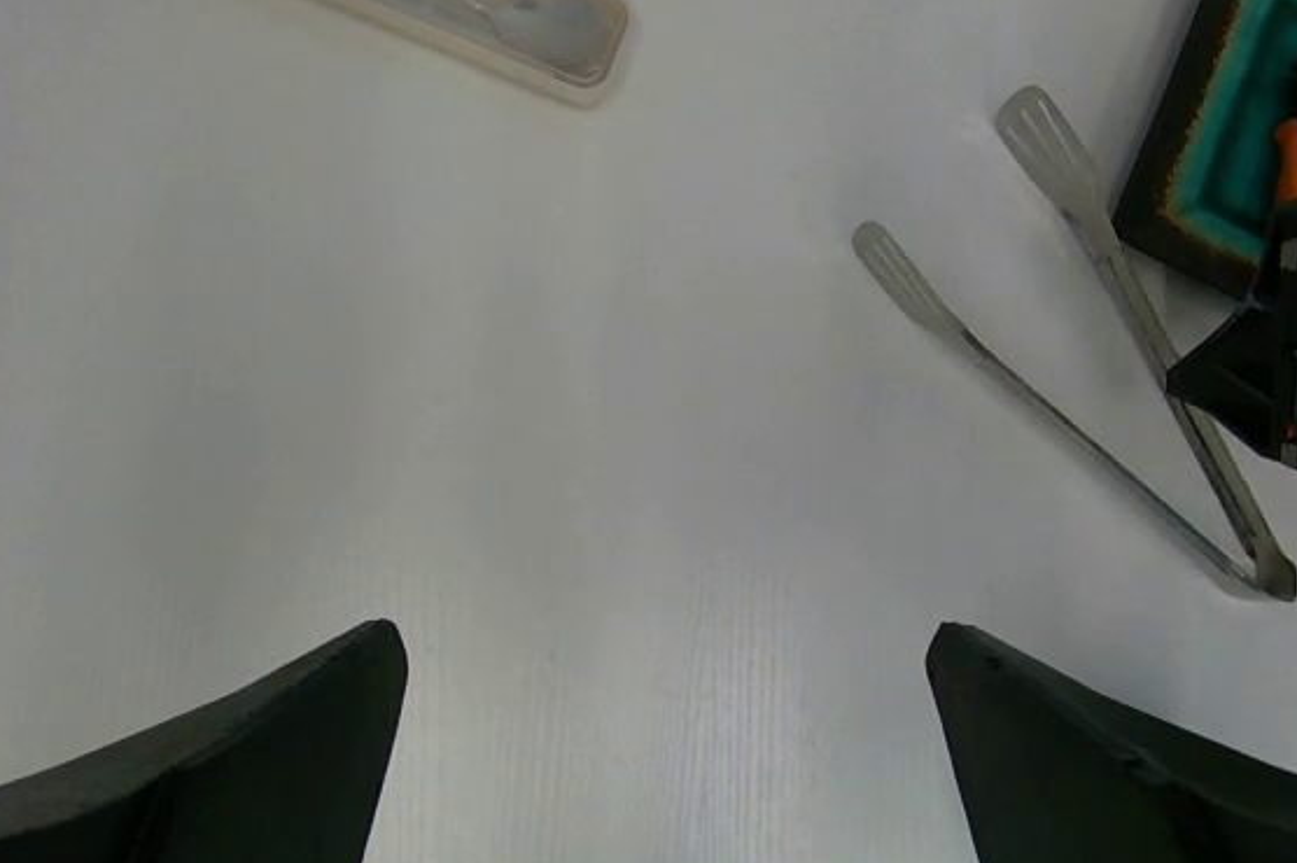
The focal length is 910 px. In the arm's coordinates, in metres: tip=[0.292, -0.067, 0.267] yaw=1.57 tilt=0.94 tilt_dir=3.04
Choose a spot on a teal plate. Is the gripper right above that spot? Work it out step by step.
Teal plate: pixel (1197, 197)
Going straight down, the gripper lands at: (596, 608)
Gap right in the image ≈ 0.288 m
Gap up in the image ≈ 0.203 m
Image right, in the arm's axes = (cos(yaw), sin(yaw)) = (cos(1.57), sin(1.57)) = (0.001, 1.000)
Image up, in the arm's axes = (-sin(yaw), cos(yaw)) = (-1.000, 0.001)
Move = gap right × image right + gap up × image up = 0.288 × (0.001, 1.000) + 0.203 × (-1.000, 0.001) = (-0.203, 0.288) m
New position = tip + move = (0.292, -0.067) + (-0.203, 0.288) = (0.089, 0.221) m
Length of the move = √((-0.203)² + 0.288²) = 0.352 m
Lined up (within 0.02 m)? 0.352 ≥ 0.02, so no
